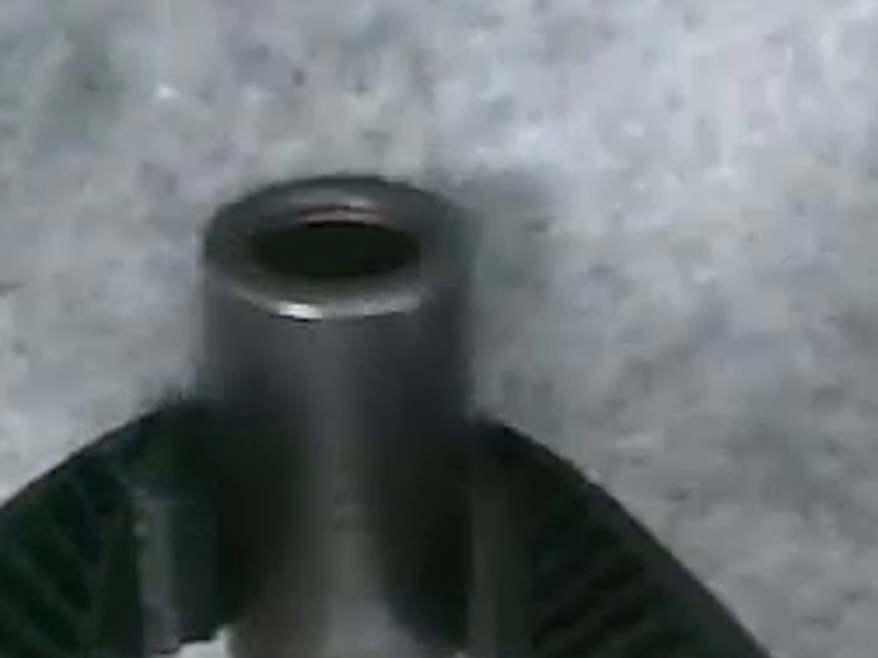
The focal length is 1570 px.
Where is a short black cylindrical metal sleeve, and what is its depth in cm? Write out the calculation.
Pixel: (337, 386)
Edges: (211, 442), (466, 442)
Size in the image = 466 - 211 = 255 px
Physical size ≈ 1.8 cm
Distance = focal length × physical size / size in the image = 1570 × 1.8 / 255 = 11.1 cm
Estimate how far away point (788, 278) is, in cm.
11.1
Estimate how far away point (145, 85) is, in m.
0.10
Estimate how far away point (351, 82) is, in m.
0.10
